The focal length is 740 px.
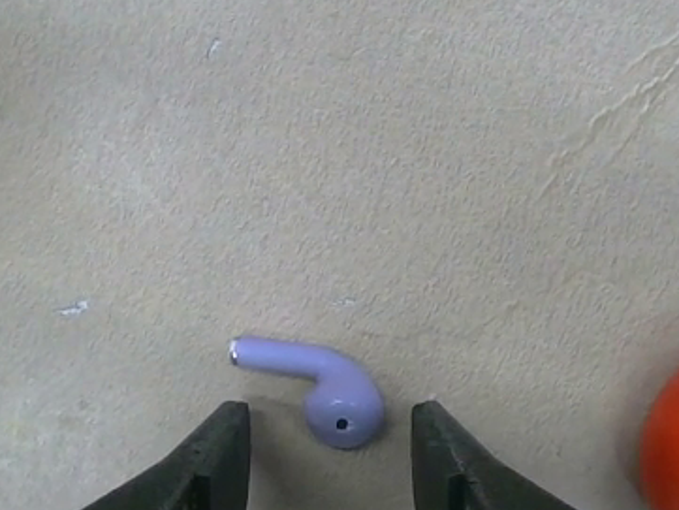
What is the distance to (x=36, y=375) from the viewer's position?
15.2cm

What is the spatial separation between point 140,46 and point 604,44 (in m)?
0.089

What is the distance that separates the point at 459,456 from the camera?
0.353ft

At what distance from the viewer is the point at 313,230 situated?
14.9 cm

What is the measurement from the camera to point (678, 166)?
0.481 feet

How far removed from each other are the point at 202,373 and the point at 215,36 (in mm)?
66

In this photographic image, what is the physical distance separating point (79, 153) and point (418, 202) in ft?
0.223

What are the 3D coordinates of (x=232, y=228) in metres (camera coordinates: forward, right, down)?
(0.149, -0.021, -0.005)

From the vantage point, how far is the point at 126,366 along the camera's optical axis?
0.151 metres

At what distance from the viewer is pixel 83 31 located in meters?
0.148

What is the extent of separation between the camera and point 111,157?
0.149 metres

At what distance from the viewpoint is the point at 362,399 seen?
0.144 m

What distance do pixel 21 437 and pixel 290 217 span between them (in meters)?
0.074

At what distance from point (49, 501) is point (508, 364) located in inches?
4.00

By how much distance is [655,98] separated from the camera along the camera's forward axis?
0.480 ft

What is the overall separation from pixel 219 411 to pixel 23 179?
0.207ft

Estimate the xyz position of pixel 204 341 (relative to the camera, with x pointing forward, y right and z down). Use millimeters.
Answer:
(151, -28, 18)

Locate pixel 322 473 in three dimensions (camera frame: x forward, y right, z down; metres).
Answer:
(0.151, -0.004, 0.046)
